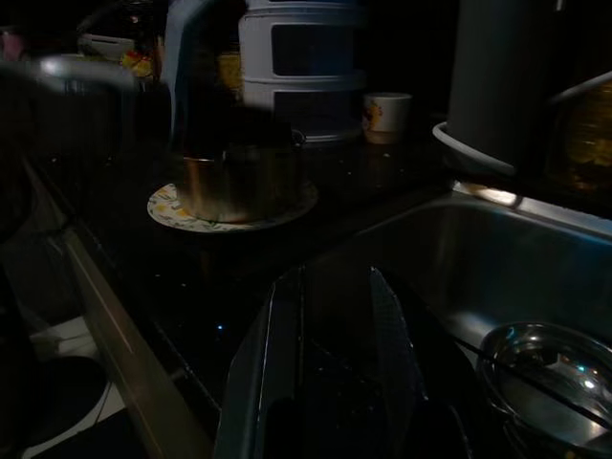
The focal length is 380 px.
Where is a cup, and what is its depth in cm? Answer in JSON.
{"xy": [385, 109], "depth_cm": 67.2}
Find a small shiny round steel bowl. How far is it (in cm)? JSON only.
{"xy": [557, 358], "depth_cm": 44.8}
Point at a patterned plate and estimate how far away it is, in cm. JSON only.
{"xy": [164, 209], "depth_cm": 41.8}
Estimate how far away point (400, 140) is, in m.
0.706
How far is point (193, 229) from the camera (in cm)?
37.2
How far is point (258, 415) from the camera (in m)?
0.063
